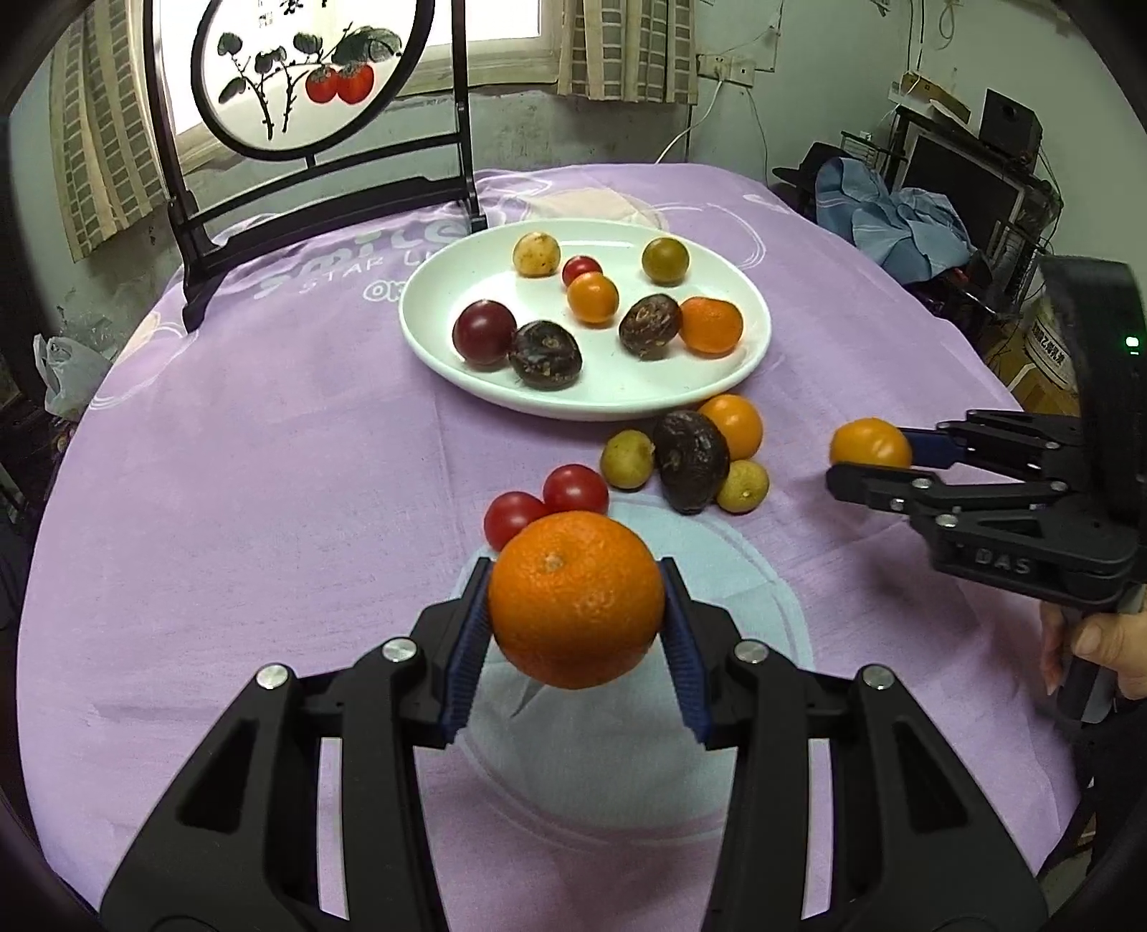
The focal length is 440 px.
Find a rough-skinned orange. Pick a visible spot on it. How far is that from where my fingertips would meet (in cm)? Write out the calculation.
Where the fingertips would meet: at (571, 569), depth ≈ 13.1 cm
Rough-skinned orange: at (578, 601), depth ≈ 8.9 cm
Ahead = object depth - fingertip depth = 8.9 - 13.1 = -4.2 cm
Right of the fingertips ≈ 0.1 cm
Down from the fingertips ≈ -0.4 cm
Distance = √(ahead² + right² + down²) = √((-4.2)² + 0.1² + (-0.4)²) = 4.2 cm
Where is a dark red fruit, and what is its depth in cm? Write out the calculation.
Position in the image: (484, 332)
Edges: (453, 325), (512, 344)
Apparent size = √((512 - 453)² + (344 - 325)²) = 62 px
Actual size ≈ 3.6 cm
Depth = focal length · actual size / apparent size = 440 · 3.6 / 62 = 25.5 cm
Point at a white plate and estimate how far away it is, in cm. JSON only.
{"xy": [445, 287], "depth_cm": 30.9}
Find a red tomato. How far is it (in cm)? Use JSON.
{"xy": [581, 269], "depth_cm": 30.5}
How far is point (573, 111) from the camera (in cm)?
84.9
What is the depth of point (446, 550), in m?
0.192
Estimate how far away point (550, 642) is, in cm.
8.8
